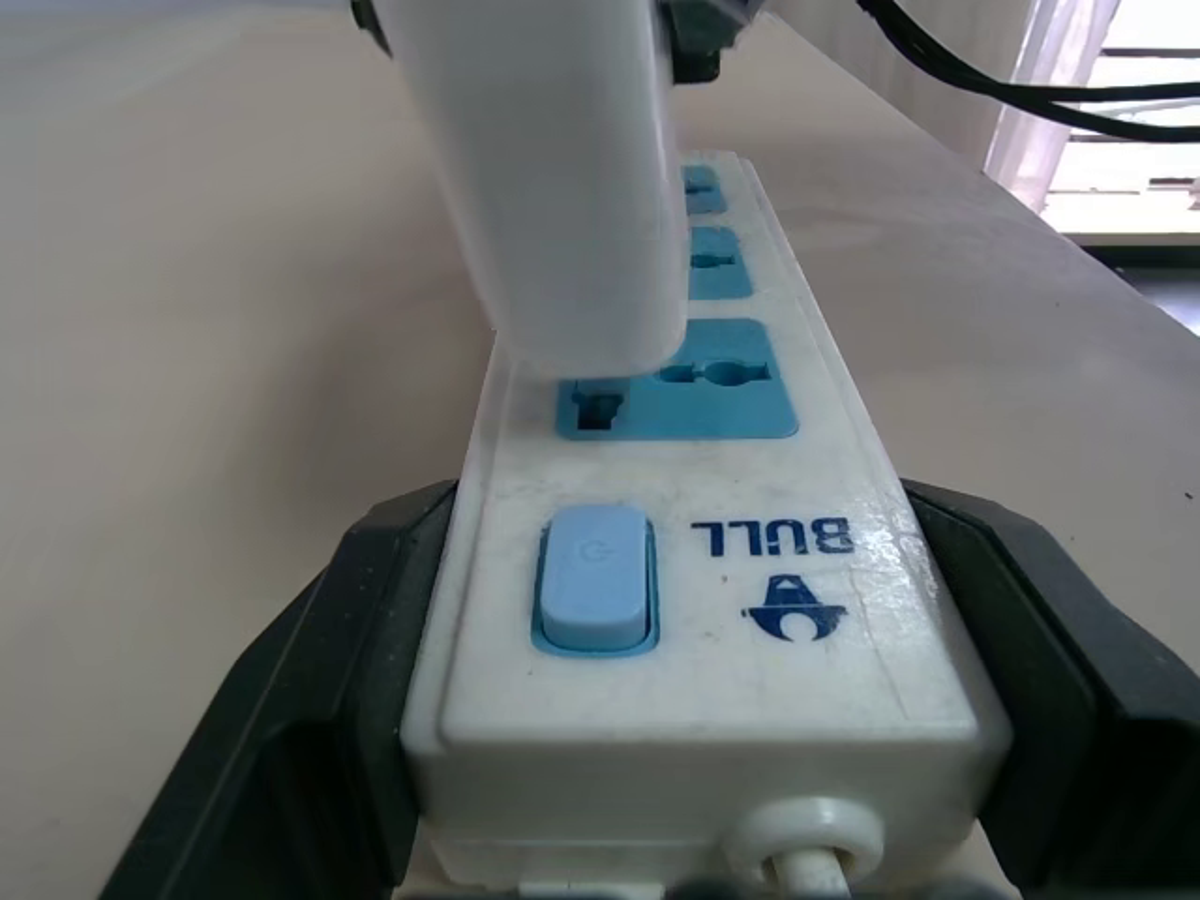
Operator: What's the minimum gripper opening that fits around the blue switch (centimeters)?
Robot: 1.1 centimetres.
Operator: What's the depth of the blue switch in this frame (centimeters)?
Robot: 7.6 centimetres.
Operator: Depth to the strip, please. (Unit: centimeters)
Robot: 7.5 centimetres.
